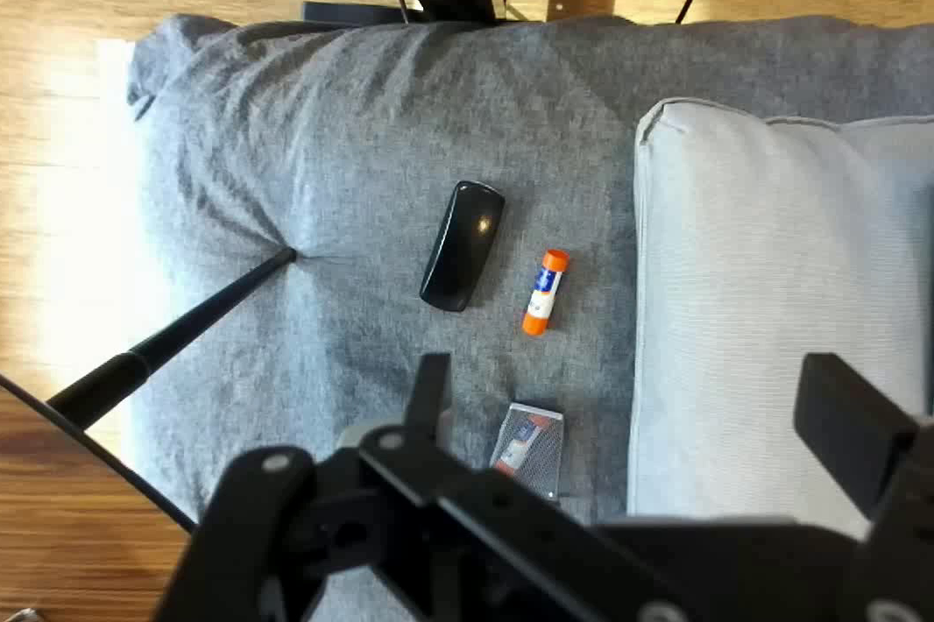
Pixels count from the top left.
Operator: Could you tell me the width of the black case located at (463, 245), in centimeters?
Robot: Somewhere near 6.5 centimeters.
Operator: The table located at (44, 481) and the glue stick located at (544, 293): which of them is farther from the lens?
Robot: It would be the glue stick.
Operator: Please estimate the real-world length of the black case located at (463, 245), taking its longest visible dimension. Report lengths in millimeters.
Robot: I make the black case located at (463, 245) about 159 millimeters.
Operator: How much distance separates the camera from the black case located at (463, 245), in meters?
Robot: That's 0.764 meters.
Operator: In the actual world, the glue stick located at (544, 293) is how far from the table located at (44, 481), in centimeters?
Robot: Close to 51.7 centimeters.
